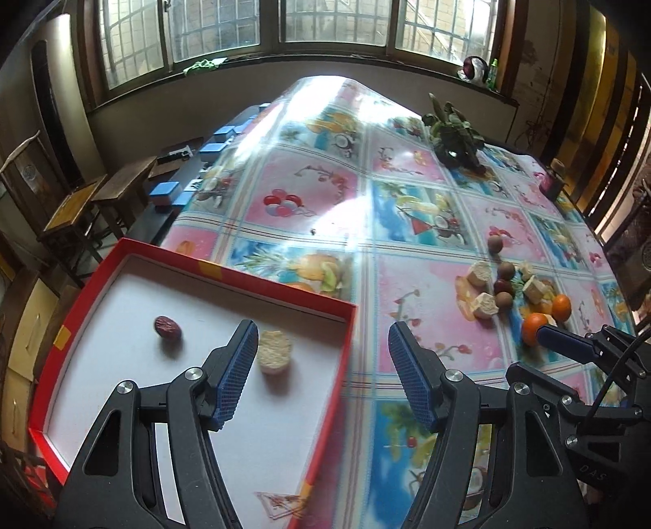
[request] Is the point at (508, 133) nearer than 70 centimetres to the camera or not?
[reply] no
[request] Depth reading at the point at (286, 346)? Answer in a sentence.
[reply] The point at (286, 346) appears at a camera distance of 17.0 centimetres.
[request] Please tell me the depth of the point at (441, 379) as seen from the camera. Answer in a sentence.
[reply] Looking through the camera, the point at (441, 379) is about 7.0 centimetres away.
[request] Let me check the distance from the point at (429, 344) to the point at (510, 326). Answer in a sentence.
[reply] Going straight from the point at (429, 344) to the point at (510, 326) covers 10.5 centimetres.
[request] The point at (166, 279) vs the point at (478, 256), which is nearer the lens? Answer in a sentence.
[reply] The point at (166, 279) and the point at (478, 256) differ in depth, and the closer of them is the point at (166, 279).
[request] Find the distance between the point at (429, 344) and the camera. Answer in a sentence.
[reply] The camera's distance to the point at (429, 344) comes out to 19.7 centimetres.
